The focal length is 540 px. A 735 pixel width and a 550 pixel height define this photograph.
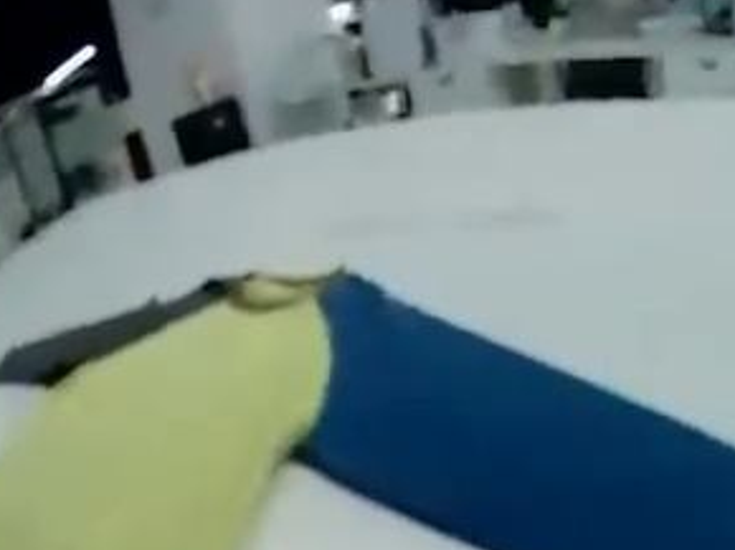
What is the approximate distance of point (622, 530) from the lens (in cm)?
18.7

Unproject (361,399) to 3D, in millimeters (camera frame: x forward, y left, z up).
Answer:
(325, 5, -76)

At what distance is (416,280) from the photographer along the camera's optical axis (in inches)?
18.03

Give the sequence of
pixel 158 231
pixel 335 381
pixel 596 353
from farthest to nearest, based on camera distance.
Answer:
pixel 158 231 > pixel 335 381 > pixel 596 353

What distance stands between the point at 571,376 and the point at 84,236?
1268 mm

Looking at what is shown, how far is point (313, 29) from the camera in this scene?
3300 mm

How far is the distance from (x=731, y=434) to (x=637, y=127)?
675mm

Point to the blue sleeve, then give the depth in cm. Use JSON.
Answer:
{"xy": [596, 480], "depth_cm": 21.6}

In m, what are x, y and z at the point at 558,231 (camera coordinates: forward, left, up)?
(0.468, -0.175, 0.042)

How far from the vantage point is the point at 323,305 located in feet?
1.477

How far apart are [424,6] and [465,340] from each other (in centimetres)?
255.4

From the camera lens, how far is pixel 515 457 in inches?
9.69

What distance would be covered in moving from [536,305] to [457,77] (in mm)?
2254

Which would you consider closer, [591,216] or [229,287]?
[591,216]

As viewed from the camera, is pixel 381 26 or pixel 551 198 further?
pixel 381 26

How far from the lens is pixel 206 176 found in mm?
1331

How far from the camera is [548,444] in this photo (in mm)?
247

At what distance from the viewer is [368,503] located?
0.827ft
